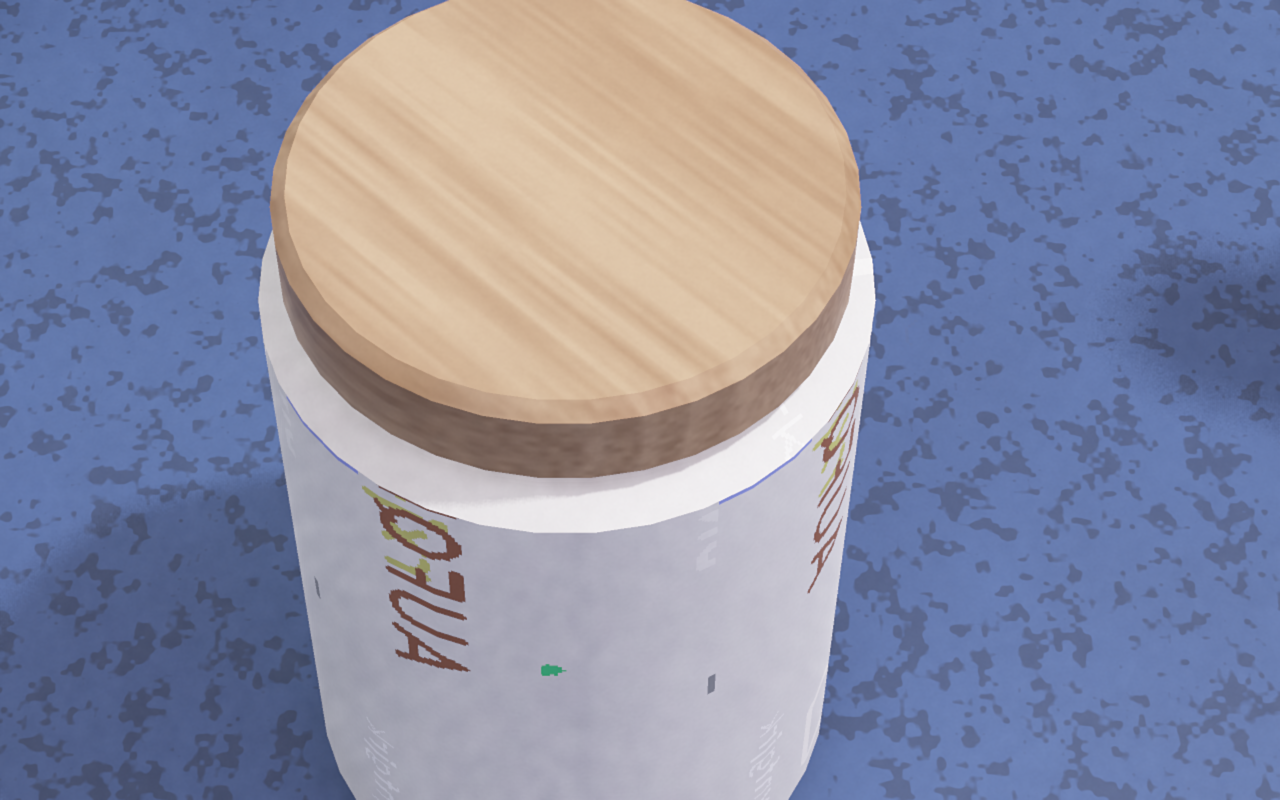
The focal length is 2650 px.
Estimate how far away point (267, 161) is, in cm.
50.4
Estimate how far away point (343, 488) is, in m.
0.34
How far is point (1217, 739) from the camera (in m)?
0.43
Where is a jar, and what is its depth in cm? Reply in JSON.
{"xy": [568, 400], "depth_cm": 31.2}
